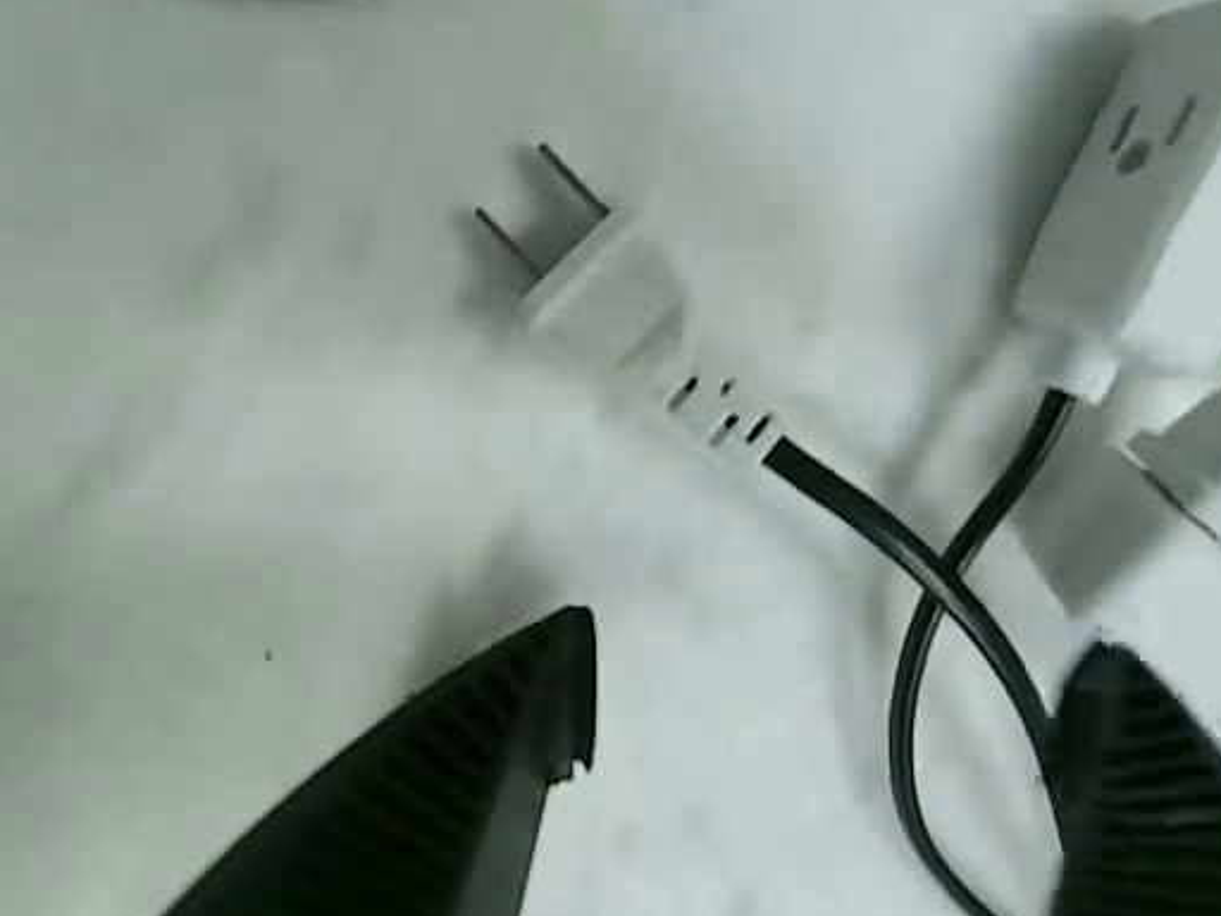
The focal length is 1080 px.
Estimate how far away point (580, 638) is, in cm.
13.1
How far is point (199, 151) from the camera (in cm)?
15.1
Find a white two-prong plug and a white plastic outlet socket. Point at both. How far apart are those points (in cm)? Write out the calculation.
White two-prong plug: at (609, 299), depth ~ 15.5 cm
White plastic outlet socket: at (1203, 175), depth ~ 14.0 cm
Gap across the image ~ 7.8 cm
Depth gap = 15.5 - 14.0 = 1.5 cm
Distance = sqrt(gap across the image**2 + depth gap**2) = sqrt(7.8**2 + 1.5**2) = 7.9 cm
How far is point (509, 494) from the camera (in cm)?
16.6
